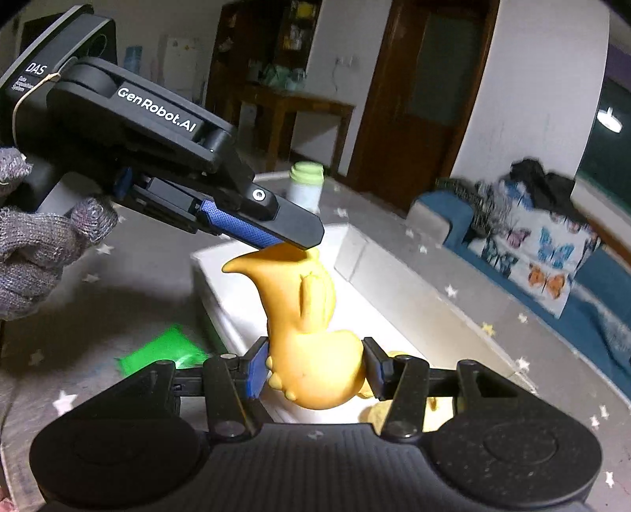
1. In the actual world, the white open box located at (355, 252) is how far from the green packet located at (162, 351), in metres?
0.234 m
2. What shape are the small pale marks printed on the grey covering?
Five-pointed stars
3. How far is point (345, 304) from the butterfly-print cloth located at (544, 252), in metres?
1.362 m
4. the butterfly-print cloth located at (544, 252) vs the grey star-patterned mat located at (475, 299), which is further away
The butterfly-print cloth
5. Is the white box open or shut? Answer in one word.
Open
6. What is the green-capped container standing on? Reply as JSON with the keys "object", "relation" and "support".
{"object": "green-capped container", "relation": "on", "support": "grey star-patterned surface"}
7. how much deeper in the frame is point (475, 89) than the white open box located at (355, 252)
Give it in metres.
1.082 m
